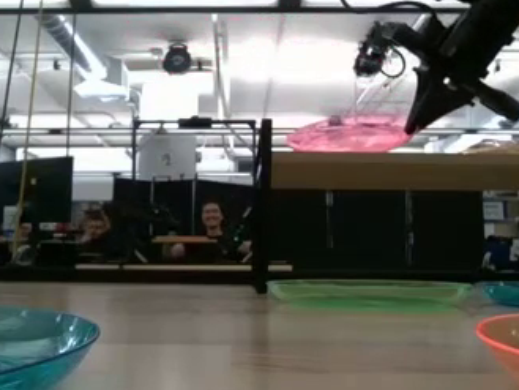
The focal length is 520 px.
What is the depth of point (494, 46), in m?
0.564
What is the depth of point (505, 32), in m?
0.556
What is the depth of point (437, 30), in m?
0.620
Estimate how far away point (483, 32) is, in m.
0.558
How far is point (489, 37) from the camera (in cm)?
55.8
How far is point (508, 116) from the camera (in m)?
0.587
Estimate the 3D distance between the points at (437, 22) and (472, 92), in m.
0.102
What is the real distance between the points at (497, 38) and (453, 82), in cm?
6.6
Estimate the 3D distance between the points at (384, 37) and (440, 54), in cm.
6.8
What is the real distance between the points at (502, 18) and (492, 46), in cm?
3.0
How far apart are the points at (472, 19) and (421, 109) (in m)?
0.107
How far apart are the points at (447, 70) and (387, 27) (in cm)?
8.3
